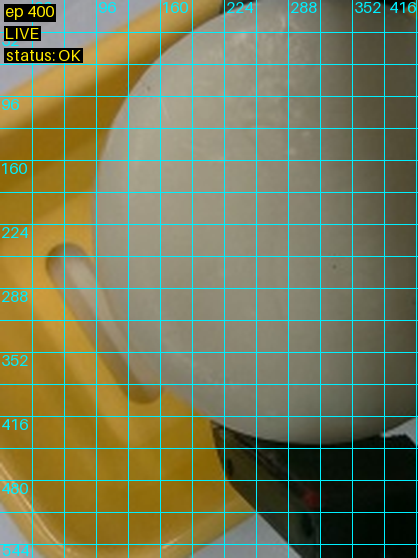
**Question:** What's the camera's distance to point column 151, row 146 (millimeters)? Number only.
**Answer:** 69

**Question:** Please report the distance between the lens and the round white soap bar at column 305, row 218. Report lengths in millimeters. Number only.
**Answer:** 67

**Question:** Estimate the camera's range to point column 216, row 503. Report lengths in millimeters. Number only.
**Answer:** 105

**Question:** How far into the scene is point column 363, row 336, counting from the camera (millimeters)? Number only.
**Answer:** 68

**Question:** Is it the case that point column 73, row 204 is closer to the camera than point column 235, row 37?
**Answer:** no

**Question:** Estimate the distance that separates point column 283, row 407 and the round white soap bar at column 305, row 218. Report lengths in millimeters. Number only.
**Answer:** 26

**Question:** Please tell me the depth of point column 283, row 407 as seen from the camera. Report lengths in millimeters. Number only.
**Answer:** 71

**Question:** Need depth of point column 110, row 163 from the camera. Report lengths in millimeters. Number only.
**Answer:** 73

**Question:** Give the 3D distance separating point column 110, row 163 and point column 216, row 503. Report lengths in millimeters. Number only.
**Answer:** 71

